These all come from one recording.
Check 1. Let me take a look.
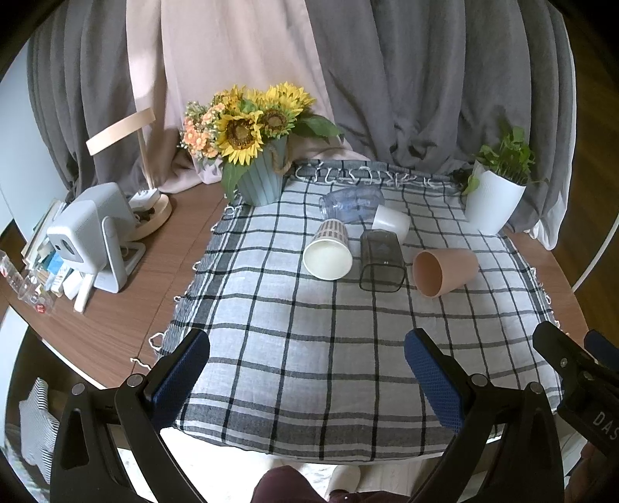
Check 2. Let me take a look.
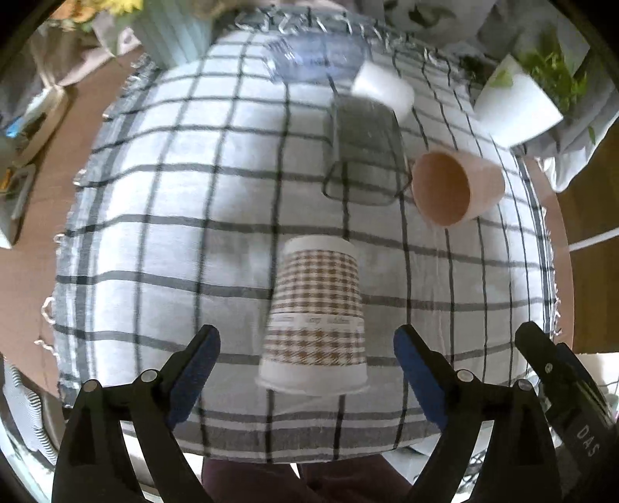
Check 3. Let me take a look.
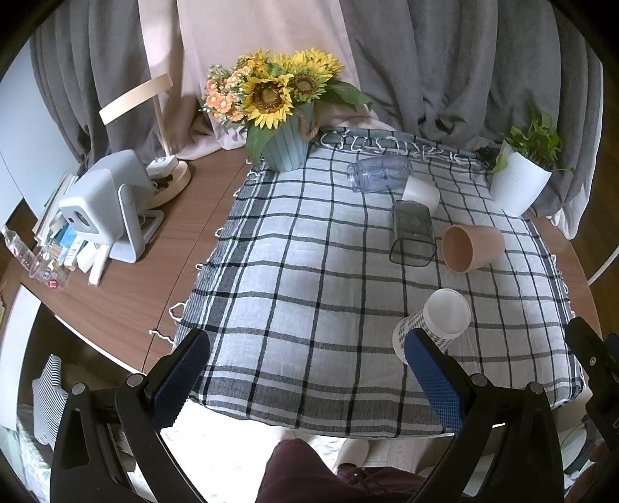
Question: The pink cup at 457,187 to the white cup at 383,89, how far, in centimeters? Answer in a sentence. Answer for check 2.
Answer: The white cup at 383,89 lies at a distance from the pink cup at 457,187 of about 11.9 centimeters.

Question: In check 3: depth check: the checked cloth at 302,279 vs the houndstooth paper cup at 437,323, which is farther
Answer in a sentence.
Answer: Of the pair the checked cloth at 302,279 and the houndstooth paper cup at 437,323, the one farther out is the checked cloth.

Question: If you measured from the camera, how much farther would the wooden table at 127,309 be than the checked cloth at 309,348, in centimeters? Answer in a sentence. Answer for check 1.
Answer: The extra depth of the wooden table at 127,309 over the checked cloth at 309,348 is 4.5 centimeters.

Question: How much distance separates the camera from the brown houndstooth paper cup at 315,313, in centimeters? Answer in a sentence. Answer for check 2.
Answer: The depth of the brown houndstooth paper cup at 315,313 is 12.8 centimeters.

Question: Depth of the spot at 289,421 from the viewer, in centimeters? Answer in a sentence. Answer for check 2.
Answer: Measured from the camera, the spot at 289,421 is 16.5 centimeters away.

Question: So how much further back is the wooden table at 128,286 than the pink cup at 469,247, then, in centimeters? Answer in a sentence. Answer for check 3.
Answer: The additional distance from the camera to the wooden table at 128,286, beyond the pink cup at 469,247, is 5.3 centimeters.

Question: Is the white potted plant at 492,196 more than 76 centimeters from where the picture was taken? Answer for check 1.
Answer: No.

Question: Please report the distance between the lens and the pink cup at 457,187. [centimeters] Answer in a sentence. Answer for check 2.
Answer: Seen from the camera, the pink cup at 457,187 lies at a depth of 18.0 centimeters.

